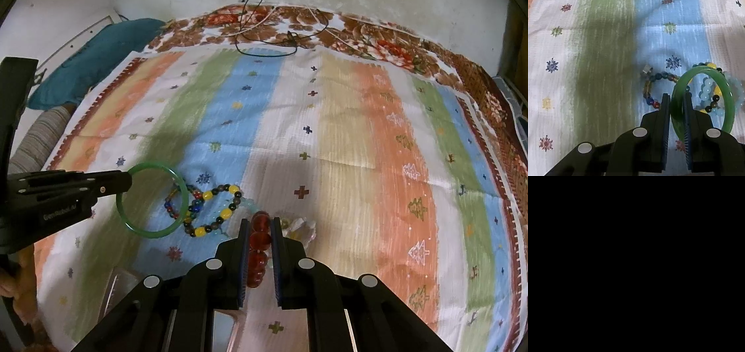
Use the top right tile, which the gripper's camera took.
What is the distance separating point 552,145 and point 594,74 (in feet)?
0.394

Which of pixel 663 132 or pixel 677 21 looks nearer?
pixel 663 132

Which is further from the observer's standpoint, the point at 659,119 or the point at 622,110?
the point at 622,110

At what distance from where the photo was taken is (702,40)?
0.829ft

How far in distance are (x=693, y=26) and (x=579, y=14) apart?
196mm

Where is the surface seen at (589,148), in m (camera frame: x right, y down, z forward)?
(-0.022, 0.028, 0.076)

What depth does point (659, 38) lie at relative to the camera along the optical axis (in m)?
0.259

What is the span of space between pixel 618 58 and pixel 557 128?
0.135 metres

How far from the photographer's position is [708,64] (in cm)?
23.7

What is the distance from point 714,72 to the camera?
5.37 inches

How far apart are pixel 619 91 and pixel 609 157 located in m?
0.172

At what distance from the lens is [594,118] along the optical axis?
23.0 cm

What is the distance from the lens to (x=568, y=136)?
223 millimetres

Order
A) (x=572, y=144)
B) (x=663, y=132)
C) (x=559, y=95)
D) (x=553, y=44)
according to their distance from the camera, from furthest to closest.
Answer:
1. (x=553, y=44)
2. (x=559, y=95)
3. (x=572, y=144)
4. (x=663, y=132)

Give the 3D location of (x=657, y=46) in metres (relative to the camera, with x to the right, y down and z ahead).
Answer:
(0.031, -0.061, 0.256)

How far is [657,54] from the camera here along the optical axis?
25.4cm

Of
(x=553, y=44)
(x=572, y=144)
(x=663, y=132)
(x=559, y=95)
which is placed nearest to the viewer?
(x=663, y=132)

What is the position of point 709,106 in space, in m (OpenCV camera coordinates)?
(0.094, 0.027, 0.220)

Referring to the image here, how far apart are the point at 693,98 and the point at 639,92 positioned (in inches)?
2.92

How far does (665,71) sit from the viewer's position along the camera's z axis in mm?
247

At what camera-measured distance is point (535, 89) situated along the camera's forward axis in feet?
0.797

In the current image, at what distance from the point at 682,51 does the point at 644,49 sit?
5.6 centimetres
